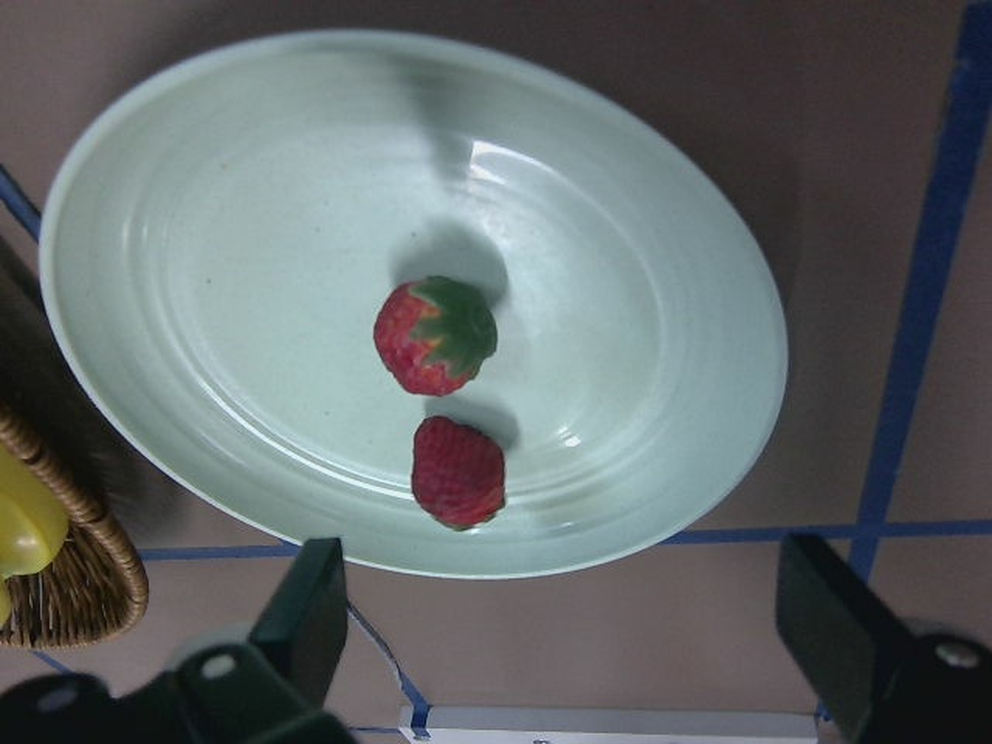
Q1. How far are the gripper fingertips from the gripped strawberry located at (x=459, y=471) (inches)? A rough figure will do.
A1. It's 3 inches.

